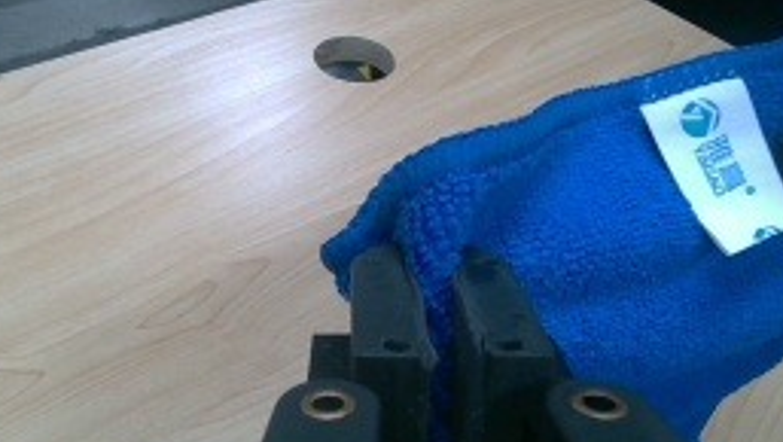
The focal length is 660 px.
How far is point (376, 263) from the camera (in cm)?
9.6
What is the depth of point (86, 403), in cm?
23.6
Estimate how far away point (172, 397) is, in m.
0.241
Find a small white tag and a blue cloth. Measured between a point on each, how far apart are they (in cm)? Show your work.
Small white tag: pixel (705, 123), depth ≈ 13.4 cm
Blue cloth: pixel (671, 318), depth ≈ 12.3 cm
Difference in the image plane ≈ 4.1 cm
Depth difference = 13.4 - 12.3 = 1.1 cm
Distance = √(difference in the image plane² + depth difference²) = √(4.1² + 1.1²) = 4.2 cm
